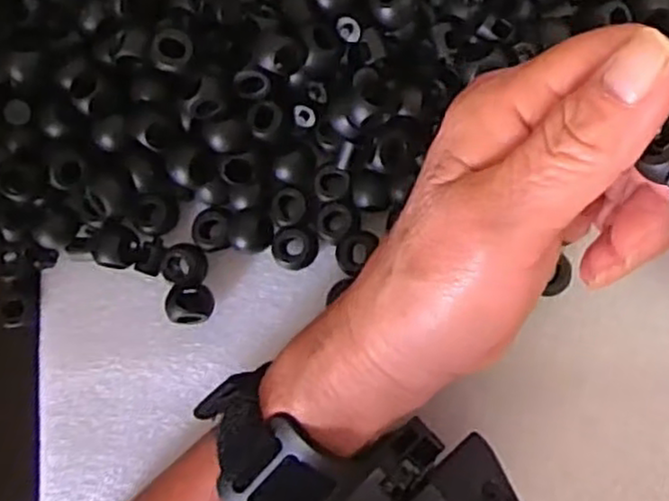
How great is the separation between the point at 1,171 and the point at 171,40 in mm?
90

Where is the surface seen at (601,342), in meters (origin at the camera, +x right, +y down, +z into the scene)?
(0.103, 0.035, 0.269)

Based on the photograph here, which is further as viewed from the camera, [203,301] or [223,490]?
[203,301]

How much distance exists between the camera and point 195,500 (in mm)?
235

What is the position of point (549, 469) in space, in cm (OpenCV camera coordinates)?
(8.2, 8.2, 27.0)

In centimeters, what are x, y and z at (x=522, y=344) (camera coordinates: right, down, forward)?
(7.3, 3.6, 27.2)

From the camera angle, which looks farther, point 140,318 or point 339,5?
point 140,318

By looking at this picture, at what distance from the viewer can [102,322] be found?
0.301m

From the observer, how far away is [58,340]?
0.306 meters

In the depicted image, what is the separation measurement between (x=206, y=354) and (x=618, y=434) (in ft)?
0.530

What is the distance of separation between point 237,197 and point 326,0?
0.269 feet

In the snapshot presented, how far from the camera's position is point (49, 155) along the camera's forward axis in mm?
286

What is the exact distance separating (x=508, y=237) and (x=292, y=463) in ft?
0.331

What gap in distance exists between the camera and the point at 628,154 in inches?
6.05

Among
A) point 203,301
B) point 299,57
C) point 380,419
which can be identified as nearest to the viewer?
point 380,419

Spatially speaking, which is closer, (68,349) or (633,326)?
(633,326)

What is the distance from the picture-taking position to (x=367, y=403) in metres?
0.212

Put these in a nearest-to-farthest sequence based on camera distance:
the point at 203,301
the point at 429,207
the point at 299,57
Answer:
the point at 429,207 → the point at 299,57 → the point at 203,301

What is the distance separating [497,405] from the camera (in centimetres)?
27.2

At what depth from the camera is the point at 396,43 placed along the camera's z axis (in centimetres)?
25.8

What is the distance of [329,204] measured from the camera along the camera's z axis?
0.276 m

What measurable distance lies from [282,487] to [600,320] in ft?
0.438

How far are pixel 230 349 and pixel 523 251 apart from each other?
0.156m
